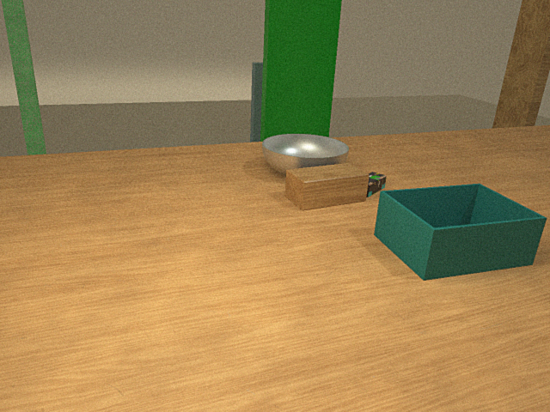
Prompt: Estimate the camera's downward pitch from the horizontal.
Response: ~23°

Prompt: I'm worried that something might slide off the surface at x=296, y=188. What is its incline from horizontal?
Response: ~90°

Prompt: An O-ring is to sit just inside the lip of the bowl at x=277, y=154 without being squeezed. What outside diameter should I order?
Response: ~143 millimetres

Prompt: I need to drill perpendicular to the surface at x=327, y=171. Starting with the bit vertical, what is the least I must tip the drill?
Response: ~0°

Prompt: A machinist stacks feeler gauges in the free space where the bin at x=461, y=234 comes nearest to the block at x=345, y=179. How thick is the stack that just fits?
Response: ~97 millimetres

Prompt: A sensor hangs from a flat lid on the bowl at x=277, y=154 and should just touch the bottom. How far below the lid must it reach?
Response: ~48 millimetres

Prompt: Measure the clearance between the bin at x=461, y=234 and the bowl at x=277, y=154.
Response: ~169 millimetres

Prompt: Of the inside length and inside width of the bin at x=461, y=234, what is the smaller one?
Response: ~104 millimetres

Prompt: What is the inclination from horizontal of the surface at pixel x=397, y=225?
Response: ~90°

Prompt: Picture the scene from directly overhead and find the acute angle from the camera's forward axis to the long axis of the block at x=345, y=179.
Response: ~64°

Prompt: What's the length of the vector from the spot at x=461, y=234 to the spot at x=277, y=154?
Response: ~332 millimetres

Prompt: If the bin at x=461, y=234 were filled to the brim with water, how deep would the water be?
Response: ~58 millimetres

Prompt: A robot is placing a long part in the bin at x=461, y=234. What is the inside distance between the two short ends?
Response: ~142 millimetres

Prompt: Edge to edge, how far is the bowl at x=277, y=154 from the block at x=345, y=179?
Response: ~15 millimetres

